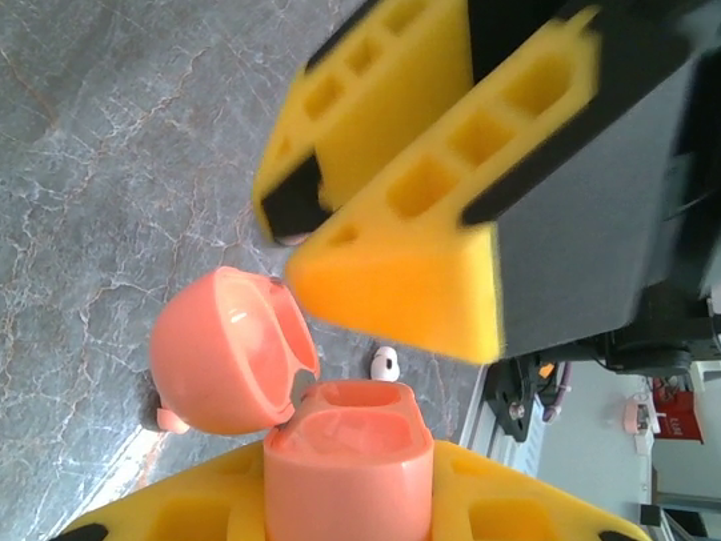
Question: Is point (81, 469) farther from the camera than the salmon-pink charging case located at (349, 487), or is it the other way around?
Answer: Point (81, 469)

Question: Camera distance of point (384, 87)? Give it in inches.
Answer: Roughly 4.1 inches

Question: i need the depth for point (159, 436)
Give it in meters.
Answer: Roughly 0.179 meters

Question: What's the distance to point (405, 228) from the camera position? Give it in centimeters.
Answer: Roughly 8.1 centimeters

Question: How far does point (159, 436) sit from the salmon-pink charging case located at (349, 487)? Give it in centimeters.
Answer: Roughly 14.5 centimeters

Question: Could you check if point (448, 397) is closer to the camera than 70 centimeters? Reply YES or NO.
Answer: YES

